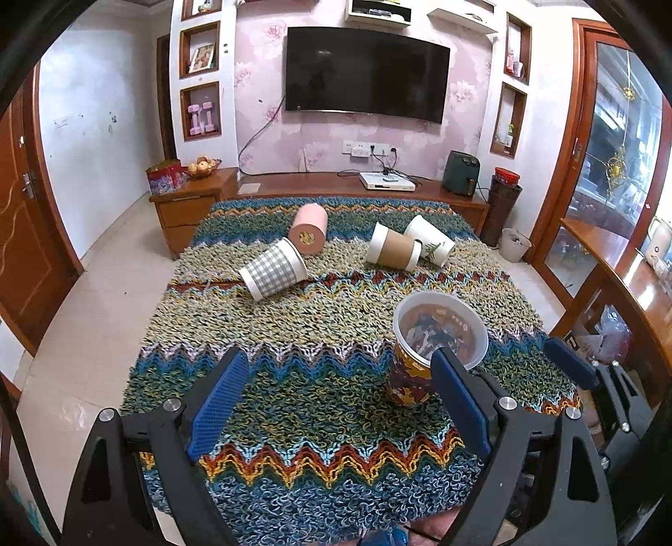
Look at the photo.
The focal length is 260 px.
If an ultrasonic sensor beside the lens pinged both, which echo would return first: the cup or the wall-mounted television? the cup
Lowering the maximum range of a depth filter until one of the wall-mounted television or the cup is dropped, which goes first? the wall-mounted television
